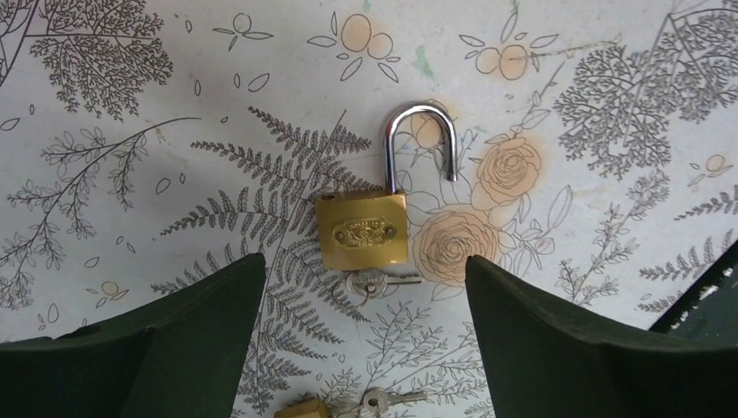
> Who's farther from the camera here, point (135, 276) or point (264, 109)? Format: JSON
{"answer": "point (135, 276)"}
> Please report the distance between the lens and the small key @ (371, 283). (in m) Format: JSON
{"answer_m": 0.169}
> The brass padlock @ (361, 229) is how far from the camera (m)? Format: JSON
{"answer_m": 0.153}
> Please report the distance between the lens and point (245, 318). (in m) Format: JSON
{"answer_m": 0.128}
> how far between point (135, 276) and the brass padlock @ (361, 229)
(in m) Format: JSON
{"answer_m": 0.107}
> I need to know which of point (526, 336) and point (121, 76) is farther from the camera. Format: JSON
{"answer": "point (121, 76)"}
